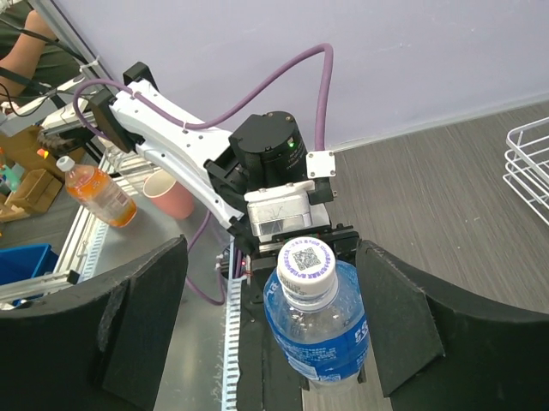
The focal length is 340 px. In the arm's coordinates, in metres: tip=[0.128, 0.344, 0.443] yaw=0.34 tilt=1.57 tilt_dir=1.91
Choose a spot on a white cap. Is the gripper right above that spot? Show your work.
White cap: pixel (305, 269)
Where the gripper would land: (283, 271)
Gap right in the picture ≈ 0.011 m
Gap up in the picture ≈ -0.001 m
Picture right, in the arm's axes = (cos(yaw), sin(yaw)) = (cos(0.34), sin(0.34)) = (0.943, 0.333)
Picture up, in the arm's axes = (-sin(yaw), cos(yaw)) = (-0.333, 0.943)
Move = gap right × picture right + gap up × picture up = 0.011 × (0.943, 0.333) + (-0.001) × (-0.333, 0.943) = (0.011, 0.003) m
Goal = tip + move = (0.128, 0.344) + (0.011, 0.003) = (0.139, 0.347) m
Distance to move = √(0.011² + 0.003²) = 0.011 m
Lined up (within 0.02 m)? 0.011 < 0.02, so yes
